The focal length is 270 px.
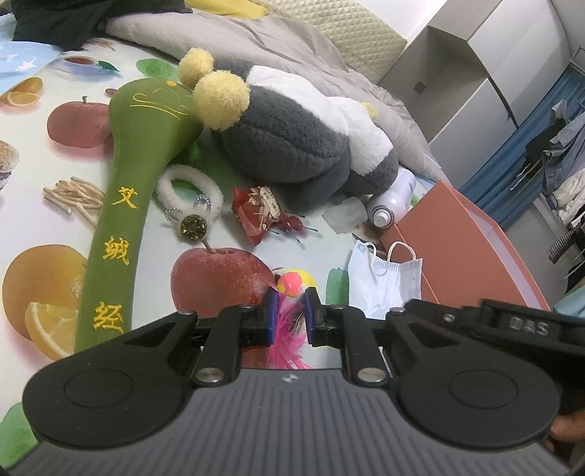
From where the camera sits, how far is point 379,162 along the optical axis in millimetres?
323

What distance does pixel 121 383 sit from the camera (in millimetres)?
49

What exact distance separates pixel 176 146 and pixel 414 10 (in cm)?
219.7

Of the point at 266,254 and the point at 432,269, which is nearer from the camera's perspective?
the point at 266,254

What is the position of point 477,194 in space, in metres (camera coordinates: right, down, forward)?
(1.684, -0.316, 2.059)

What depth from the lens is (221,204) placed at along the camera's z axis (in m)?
0.219

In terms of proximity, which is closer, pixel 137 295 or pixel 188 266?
pixel 137 295

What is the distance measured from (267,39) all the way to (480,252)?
2.470ft

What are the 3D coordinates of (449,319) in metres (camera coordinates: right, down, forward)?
(0.106, 0.060, 0.155)

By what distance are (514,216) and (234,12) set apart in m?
2.533

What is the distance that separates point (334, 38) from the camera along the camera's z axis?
149.3cm

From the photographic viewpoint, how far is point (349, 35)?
1.486 m

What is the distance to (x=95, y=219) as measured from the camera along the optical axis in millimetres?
155

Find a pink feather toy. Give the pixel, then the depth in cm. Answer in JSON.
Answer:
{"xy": [289, 330], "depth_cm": 14.3}

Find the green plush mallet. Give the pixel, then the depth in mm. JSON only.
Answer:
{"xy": [121, 205], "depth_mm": 139}

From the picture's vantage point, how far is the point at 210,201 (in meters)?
0.216

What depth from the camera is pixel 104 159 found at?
0.191m

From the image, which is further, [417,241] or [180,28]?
[180,28]

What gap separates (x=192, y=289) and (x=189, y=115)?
15.3 cm
